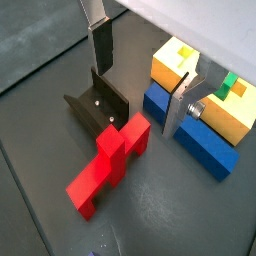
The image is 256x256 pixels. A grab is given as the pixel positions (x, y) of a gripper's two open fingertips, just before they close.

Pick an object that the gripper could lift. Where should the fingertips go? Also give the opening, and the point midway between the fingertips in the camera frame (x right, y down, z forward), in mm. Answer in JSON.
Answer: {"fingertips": [[99, 132], [126, 174]], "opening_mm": 71, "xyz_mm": [-20, 29, 247]}

